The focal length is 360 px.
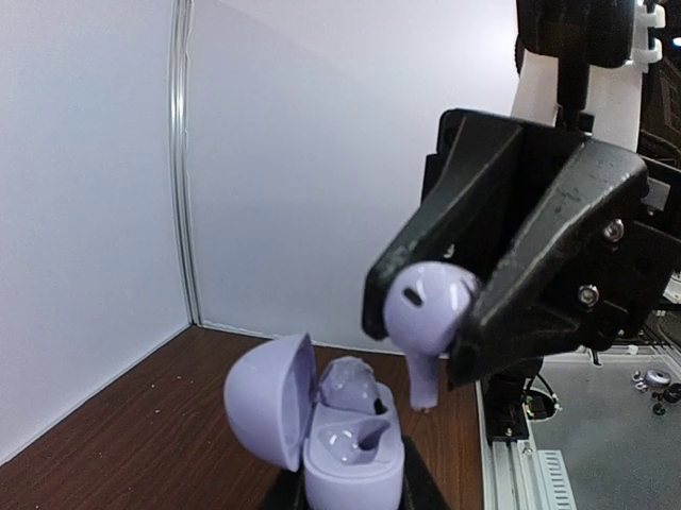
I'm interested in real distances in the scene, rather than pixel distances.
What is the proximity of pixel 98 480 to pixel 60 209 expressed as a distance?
0.469 metres

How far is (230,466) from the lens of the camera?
1.437 ft

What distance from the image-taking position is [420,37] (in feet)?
2.041

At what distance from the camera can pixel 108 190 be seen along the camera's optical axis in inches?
24.31

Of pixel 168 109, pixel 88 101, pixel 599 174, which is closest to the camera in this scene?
pixel 599 174

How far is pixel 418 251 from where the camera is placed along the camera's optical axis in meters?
0.069

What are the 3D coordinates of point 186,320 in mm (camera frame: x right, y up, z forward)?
(-447, -148, 906)

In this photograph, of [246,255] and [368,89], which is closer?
[368,89]

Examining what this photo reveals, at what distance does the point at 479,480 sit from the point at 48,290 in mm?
766

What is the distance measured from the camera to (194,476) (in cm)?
41.1

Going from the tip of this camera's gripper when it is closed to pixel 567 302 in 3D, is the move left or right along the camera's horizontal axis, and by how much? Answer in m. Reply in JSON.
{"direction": "right", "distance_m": 0.063}

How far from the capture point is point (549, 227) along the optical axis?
0.208 feet

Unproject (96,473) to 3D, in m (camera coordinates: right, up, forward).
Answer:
(-0.374, -0.306, 0.375)

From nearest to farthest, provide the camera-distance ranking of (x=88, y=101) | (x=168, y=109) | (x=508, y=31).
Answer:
(x=88, y=101), (x=508, y=31), (x=168, y=109)

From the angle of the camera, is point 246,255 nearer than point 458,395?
No

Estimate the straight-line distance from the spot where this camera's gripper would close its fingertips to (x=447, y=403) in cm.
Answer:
55.4

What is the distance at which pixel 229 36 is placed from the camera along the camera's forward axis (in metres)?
0.710

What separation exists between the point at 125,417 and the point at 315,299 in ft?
1.605

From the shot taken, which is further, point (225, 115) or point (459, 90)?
point (225, 115)

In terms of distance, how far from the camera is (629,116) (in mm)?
90

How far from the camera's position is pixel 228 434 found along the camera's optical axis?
50.3 cm

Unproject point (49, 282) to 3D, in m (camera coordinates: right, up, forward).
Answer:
(-0.542, -0.028, 0.489)

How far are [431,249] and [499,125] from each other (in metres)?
0.056

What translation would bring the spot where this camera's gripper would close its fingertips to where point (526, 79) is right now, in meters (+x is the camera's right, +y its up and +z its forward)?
(0.064, 0.122, 0.016)

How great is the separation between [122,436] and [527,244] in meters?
0.639

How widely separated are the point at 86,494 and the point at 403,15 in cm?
100.8

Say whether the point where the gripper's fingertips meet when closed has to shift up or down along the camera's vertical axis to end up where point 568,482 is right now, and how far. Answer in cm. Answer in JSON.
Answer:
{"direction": "down", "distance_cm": 25.0}
